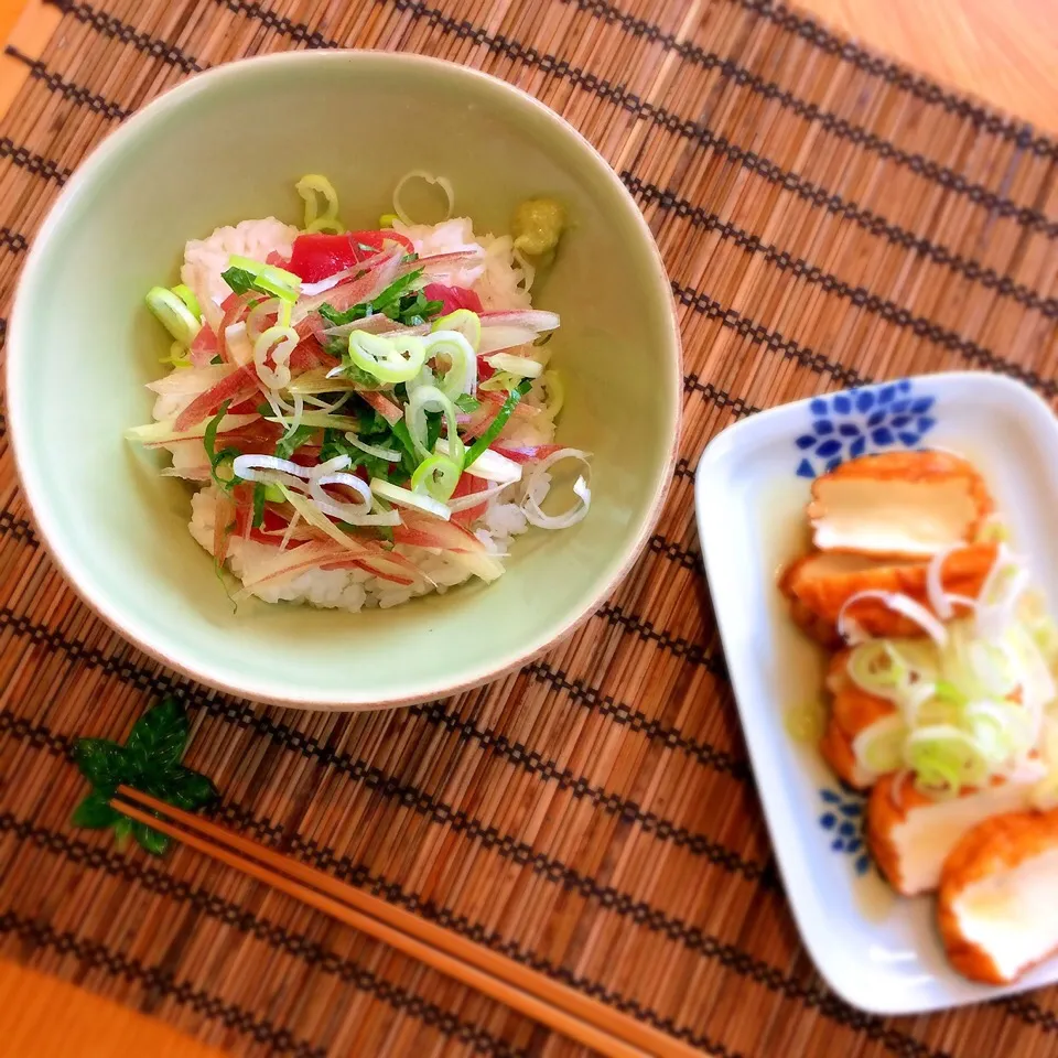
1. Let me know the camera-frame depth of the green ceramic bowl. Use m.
Depth: 0.356 metres.
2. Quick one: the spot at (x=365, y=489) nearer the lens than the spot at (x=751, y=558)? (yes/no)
Yes.
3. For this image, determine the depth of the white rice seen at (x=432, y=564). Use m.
0.355 metres.
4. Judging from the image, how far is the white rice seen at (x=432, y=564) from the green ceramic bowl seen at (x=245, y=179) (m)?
It's about 0.107 metres.
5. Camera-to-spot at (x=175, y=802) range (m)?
About 0.383 metres.
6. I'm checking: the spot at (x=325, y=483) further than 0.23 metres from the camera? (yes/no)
Yes.
